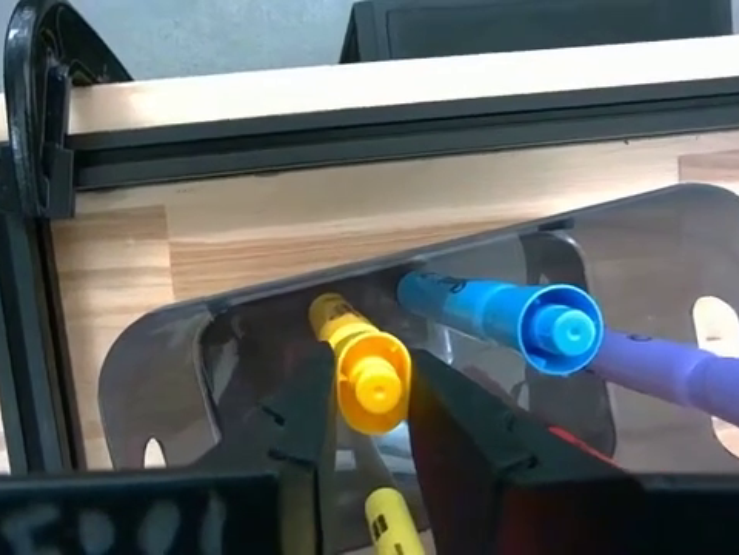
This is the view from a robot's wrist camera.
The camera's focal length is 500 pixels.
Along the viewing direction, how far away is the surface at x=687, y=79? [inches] 9.1
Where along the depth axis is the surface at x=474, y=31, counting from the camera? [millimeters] 570
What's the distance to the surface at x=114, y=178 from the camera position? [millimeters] 182
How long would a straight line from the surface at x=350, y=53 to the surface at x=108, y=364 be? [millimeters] 549
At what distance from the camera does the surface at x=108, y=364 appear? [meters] 0.125
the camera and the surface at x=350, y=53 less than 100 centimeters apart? Yes.
